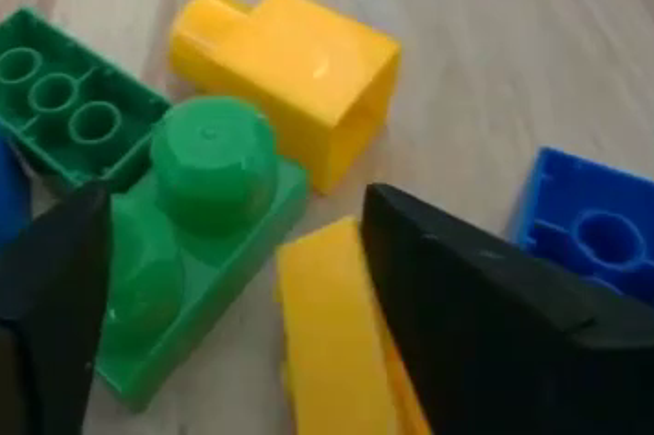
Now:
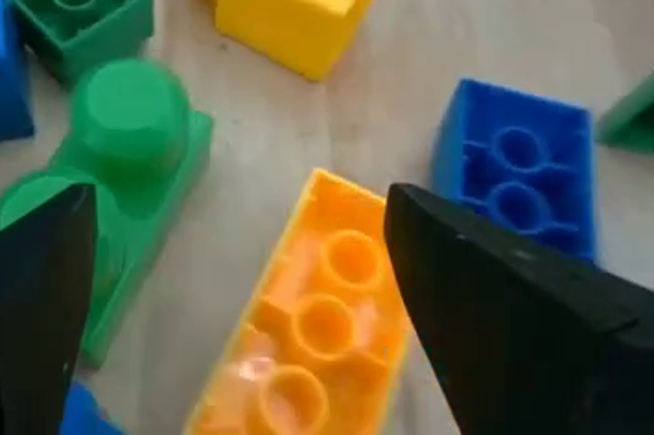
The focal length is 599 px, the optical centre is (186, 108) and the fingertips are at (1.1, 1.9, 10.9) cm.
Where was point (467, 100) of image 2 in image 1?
[543, 172]
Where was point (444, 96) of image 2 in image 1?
[512, 180]
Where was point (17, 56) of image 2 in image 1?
[10, 202]
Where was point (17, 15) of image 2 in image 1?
[23, 157]
